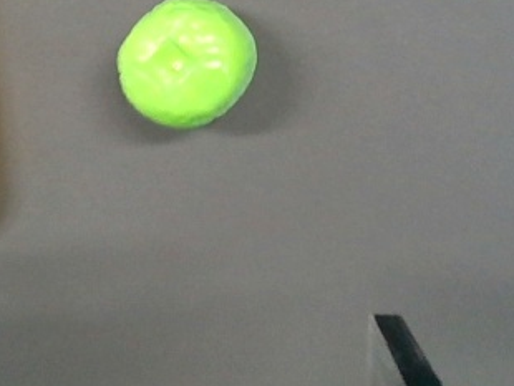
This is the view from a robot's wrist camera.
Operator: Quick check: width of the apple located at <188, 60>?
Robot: Around 7.2 centimeters
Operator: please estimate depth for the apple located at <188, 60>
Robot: Around 32.1 centimeters
